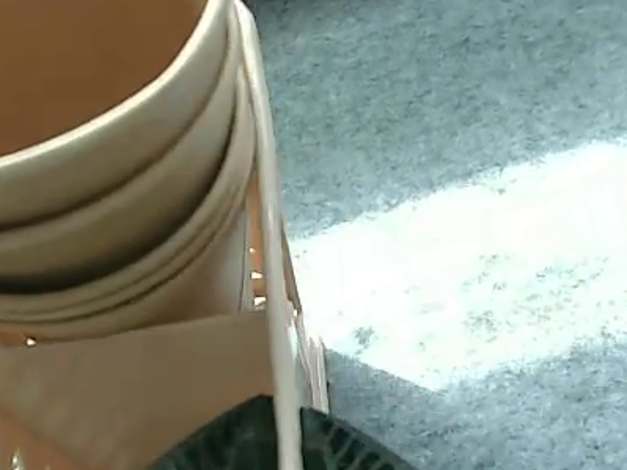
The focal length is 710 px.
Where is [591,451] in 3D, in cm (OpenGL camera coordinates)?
(9.0, -7.0, -22.3)

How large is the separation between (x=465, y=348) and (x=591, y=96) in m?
0.124

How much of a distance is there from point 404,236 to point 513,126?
68 mm

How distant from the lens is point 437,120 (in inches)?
12.40

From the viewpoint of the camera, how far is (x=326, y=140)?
0.329 meters

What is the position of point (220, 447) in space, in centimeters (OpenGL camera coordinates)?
(-1.4, -3.3, -10.9)

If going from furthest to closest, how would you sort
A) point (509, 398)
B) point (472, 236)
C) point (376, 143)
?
1. point (376, 143)
2. point (472, 236)
3. point (509, 398)

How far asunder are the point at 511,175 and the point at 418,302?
0.066 meters

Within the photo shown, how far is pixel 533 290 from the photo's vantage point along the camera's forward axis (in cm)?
25.8

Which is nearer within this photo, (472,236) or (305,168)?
(472,236)

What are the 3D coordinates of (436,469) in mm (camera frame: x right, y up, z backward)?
(41, -79, -235)

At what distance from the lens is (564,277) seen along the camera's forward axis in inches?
10.08

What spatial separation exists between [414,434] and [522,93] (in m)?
0.157

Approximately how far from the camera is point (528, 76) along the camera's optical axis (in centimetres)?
31.4

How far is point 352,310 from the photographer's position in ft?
0.906

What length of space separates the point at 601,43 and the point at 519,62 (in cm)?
3.5

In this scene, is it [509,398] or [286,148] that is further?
[286,148]

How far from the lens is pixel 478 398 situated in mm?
243

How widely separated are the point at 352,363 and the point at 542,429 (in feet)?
0.236

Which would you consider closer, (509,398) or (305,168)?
(509,398)

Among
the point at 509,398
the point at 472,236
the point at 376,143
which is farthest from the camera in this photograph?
the point at 376,143

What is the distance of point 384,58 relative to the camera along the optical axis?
1.137 feet

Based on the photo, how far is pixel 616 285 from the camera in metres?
0.249
